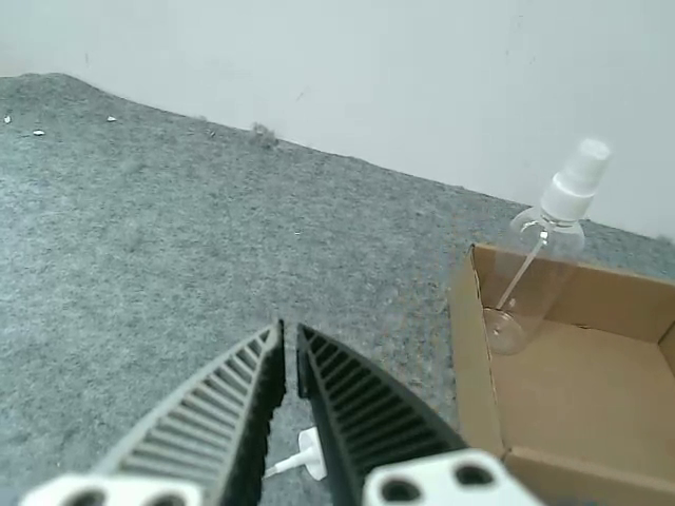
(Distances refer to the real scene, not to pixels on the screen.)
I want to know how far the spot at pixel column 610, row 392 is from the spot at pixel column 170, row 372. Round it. Looks like 32 centimeters.
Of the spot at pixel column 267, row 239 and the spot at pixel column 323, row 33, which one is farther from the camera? I'd go with the spot at pixel column 323, row 33.
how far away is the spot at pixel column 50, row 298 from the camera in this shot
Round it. Around 33 centimeters.
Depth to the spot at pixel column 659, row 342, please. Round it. Roughly 39 centimeters.
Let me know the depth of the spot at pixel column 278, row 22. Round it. Roughly 51 centimeters.
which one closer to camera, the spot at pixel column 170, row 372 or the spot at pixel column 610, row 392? It looks like the spot at pixel column 170, row 372 is nearer.
